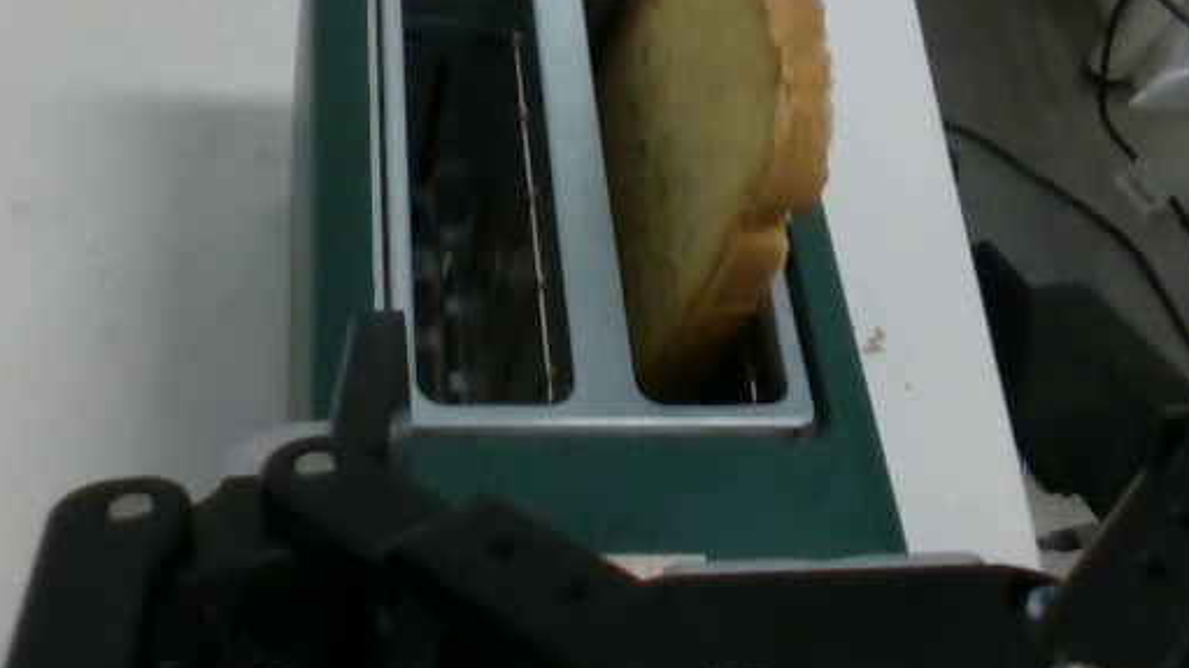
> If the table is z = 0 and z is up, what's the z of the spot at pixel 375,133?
16.2 centimeters.
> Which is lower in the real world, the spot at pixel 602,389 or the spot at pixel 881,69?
The spot at pixel 881,69.
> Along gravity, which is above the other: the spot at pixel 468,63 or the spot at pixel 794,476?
The spot at pixel 794,476.
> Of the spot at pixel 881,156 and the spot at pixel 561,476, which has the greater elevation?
The spot at pixel 561,476.
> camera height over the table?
44.8 centimeters.
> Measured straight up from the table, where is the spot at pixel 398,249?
16.4 centimeters.
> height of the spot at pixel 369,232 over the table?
16.4 centimeters.
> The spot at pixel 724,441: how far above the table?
16.9 centimeters.
